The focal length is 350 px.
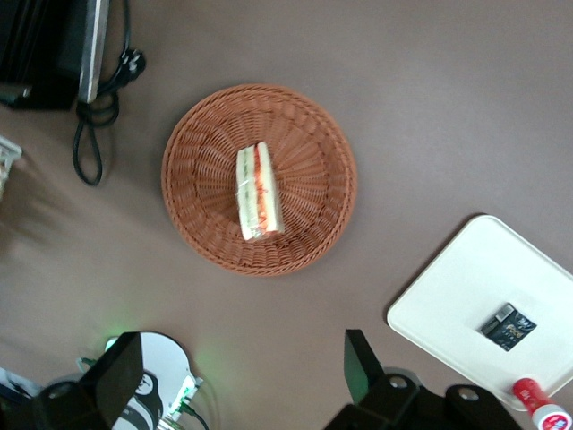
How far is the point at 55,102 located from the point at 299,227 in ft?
1.349

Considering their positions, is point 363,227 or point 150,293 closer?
point 363,227

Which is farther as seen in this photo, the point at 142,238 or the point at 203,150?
the point at 142,238

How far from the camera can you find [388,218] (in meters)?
0.585

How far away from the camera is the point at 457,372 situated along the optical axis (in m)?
0.671

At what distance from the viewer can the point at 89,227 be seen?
0.613 m

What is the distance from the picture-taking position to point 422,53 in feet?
1.665

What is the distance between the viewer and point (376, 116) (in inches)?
21.11

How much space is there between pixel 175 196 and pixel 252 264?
163 millimetres

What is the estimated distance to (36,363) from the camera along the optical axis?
27.69 inches

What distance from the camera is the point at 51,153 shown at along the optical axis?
576 mm

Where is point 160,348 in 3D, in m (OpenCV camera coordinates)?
(-0.246, 0.248, 0.664)

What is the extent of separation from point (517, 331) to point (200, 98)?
0.674 m

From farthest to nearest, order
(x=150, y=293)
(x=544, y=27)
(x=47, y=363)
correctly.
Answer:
1. (x=47, y=363)
2. (x=150, y=293)
3. (x=544, y=27)

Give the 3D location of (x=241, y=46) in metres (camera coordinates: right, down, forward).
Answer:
(-0.071, -0.258, 0.515)

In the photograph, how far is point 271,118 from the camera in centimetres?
53.0

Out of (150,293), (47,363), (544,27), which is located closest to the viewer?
(544,27)

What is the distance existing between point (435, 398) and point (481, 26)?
561mm

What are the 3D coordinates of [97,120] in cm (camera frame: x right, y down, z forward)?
(-30.9, -15.9, 55.6)

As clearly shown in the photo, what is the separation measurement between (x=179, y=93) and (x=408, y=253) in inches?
18.19

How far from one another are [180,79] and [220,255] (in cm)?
28.3

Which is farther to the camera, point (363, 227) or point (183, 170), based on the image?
point (363, 227)

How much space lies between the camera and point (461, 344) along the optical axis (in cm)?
65.1
